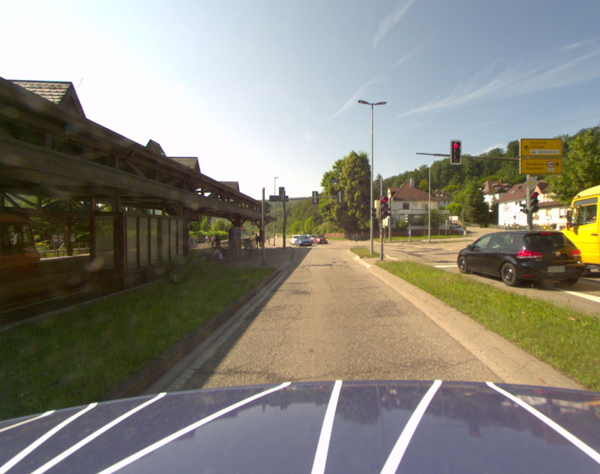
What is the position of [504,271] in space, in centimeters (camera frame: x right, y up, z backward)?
(543, -91, -707)

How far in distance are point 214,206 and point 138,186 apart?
226 inches

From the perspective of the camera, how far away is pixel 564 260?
19.9ft

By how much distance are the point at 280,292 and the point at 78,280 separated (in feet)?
42.0

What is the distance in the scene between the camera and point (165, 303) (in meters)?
7.32

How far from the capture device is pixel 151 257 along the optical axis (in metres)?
10.3

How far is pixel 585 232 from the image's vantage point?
24.2ft

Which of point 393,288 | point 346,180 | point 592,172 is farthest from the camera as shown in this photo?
point 346,180

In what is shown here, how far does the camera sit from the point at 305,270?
13384mm

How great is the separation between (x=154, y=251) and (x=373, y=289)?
23.9ft

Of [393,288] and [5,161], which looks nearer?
[5,161]

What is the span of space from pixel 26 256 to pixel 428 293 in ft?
63.0

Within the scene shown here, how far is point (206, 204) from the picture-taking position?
13.3 metres

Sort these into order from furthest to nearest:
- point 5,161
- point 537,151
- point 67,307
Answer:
point 537,151 → point 67,307 → point 5,161

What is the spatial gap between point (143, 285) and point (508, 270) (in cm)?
1053

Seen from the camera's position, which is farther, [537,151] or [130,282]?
[537,151]

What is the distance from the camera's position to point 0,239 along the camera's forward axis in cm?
1532

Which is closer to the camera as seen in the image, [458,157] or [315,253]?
[458,157]

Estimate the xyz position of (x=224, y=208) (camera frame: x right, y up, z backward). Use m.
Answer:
(-3.70, 1.45, -15.77)

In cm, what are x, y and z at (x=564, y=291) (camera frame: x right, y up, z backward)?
(672, -138, -659)

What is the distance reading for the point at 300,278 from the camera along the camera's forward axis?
1111 centimetres

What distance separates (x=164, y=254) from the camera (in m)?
11.2

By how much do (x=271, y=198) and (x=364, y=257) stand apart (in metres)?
16.7
